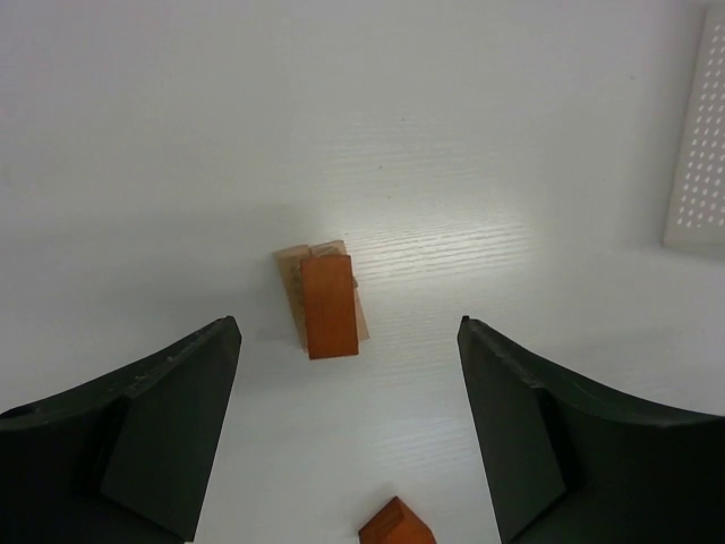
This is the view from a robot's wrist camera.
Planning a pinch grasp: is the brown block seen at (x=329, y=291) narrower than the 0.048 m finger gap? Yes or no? yes
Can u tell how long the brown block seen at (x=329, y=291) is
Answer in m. around 0.059 m
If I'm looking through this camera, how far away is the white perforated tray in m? The depth is 0.339 m.
